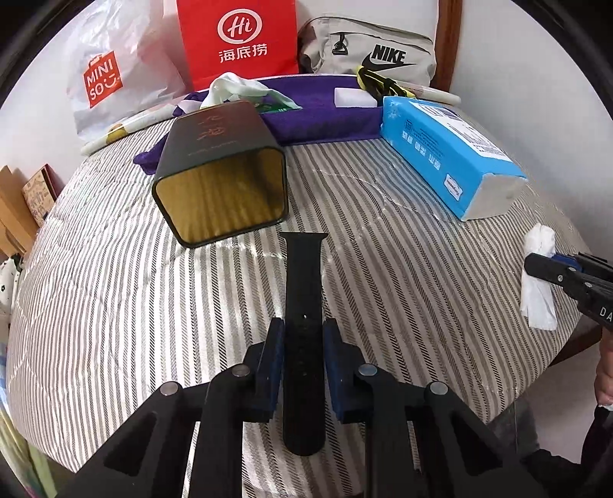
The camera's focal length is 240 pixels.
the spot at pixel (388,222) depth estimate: 0.168 m
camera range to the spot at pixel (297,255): 0.151 m
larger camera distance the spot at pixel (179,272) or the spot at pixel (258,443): The spot at pixel (179,272)
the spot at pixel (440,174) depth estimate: 0.172 m
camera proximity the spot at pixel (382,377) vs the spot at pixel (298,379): The spot at pixel (382,377)
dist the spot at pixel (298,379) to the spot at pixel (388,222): 0.127 m
